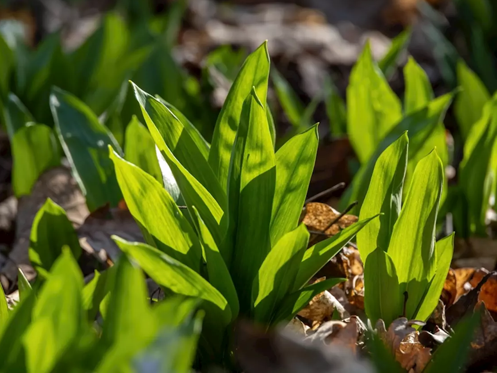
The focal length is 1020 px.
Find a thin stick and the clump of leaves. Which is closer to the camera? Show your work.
Thin stick: pixel (326, 192), depth ≈ 57.3 cm
Clump of leaves: pixel (229, 211), depth ≈ 52.0 cm
Depths: 52.0 < 57.3
Closer: clump of leaves
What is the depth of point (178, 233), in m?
0.53
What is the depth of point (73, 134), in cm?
65.3
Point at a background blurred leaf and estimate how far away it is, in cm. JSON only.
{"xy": [32, 155], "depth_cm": 69.1}
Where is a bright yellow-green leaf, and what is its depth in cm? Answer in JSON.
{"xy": [251, 197], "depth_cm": 52.0}
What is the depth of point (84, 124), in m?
0.66
